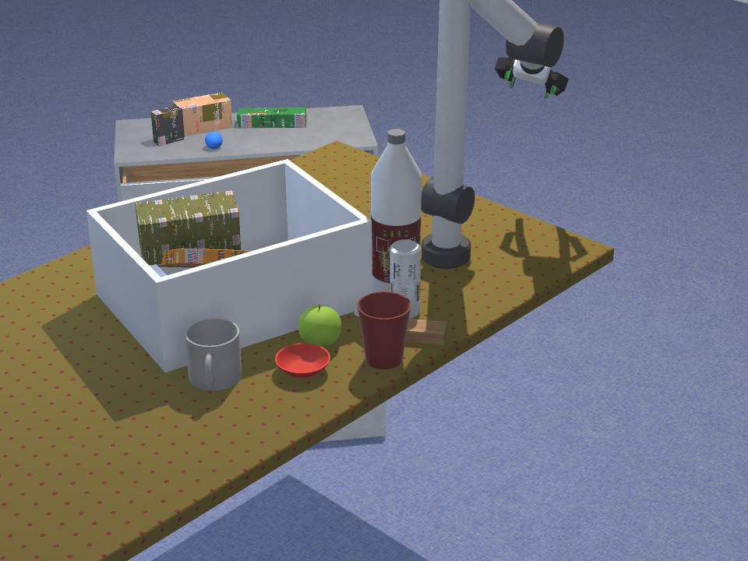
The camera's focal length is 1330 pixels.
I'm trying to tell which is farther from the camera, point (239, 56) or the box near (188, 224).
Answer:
Point (239, 56)
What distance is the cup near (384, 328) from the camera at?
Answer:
2.13 metres
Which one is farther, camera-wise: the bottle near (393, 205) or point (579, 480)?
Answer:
Point (579, 480)
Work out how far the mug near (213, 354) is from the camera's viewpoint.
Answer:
2.10 metres
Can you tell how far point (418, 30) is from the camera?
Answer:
6.16 metres
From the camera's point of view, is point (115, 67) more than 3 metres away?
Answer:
Yes
